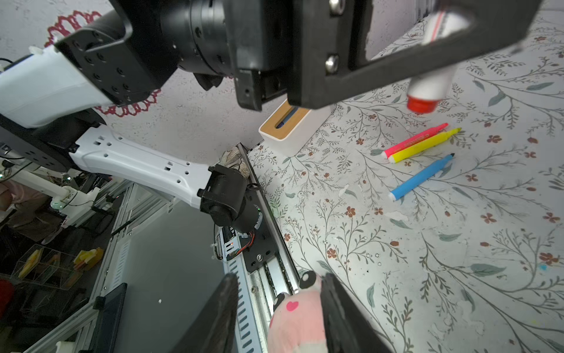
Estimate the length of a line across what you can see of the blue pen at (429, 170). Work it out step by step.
Actual span ≈ 12.2 cm
Edge pixels: (390, 198), (454, 154)
Span in pixels = √((454 − 390)² + (198 − 154)²) = 78 px
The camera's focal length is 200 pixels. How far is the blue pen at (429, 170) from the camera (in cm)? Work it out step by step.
Depth = focal length × actual span / span in pixels = 200 × 12.2 / 78 = 31.3 cm
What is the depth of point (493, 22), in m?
0.07
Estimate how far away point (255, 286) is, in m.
0.35
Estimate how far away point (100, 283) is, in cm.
59.2
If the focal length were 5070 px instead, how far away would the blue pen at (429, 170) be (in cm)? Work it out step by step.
Depth = focal length × actual span / span in pixels = 5070 × 12.2 / 78 = 793.0 cm
